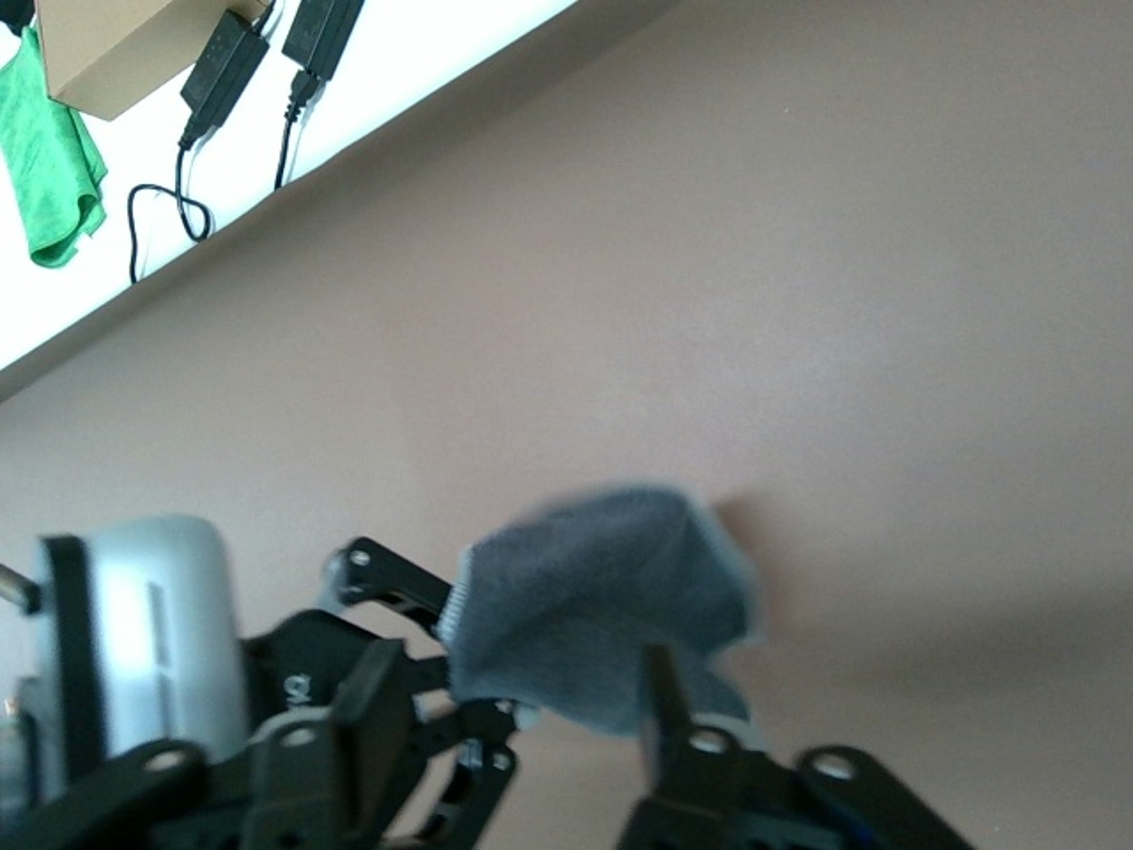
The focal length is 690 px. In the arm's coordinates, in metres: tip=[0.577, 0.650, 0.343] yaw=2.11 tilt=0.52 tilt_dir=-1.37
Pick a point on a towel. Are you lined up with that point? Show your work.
Towel: pixel (560, 601)
Spot straight below the gripper: (602, 636)
Gap right in the image: about -0.011 m
Gap up in the image: about 0.011 m
Image right, in the arm's axes = (cos(yaw), sin(yaw)) = (cos(2.11), sin(2.11)) = (-0.513, 0.858)
Image up, in the arm's axes = (-sin(yaw), cos(yaw)) = (-0.858, -0.513)
Move = gap right * image right + gap up * image up = -0.011 * (-0.513, 0.858) + 0.011 * (-0.858, -0.513) = (-0.004, -0.015) m
New position = tip + move = (0.577, 0.650) + (-0.004, -0.015) = (0.573, 0.635) m
Distance to move = sqrt((-0.004)^2 + (-0.015)^2) = 0.016 m
Lined up (within 0.02 m)? 0.016 < 0.02, so yes
